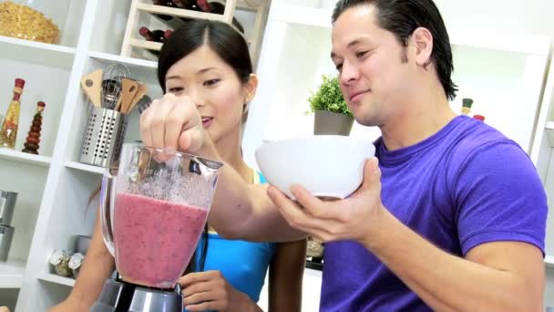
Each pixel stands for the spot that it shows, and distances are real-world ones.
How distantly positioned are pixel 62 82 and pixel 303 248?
1639 mm

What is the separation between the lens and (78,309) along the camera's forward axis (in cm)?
143

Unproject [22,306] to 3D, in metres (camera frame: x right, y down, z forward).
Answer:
(-0.85, 0.50, 2.43)

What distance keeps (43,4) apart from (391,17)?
1.81m

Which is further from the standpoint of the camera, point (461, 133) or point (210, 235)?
point (210, 235)

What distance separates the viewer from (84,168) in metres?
2.45

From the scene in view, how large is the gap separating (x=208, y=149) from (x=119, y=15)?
192 centimetres

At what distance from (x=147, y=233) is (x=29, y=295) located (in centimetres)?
188

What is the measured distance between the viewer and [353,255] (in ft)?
3.80

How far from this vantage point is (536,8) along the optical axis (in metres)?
2.54

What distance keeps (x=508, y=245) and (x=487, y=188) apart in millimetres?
87

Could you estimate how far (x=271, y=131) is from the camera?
2.35 metres

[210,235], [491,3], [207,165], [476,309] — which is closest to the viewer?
[207,165]

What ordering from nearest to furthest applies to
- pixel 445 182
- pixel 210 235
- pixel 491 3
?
pixel 445 182 < pixel 210 235 < pixel 491 3

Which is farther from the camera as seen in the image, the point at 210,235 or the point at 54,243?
the point at 54,243

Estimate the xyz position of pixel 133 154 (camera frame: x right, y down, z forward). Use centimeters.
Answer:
(-14, 0, 73)

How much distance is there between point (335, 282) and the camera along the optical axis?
118cm

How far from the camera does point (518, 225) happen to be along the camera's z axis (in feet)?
3.06

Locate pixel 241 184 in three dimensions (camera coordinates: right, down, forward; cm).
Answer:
(-6, 5, 115)

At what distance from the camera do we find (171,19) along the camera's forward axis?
8.77ft

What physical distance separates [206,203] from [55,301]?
1996mm

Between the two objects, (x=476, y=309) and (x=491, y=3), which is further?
(x=491, y=3)

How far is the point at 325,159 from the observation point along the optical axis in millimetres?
744
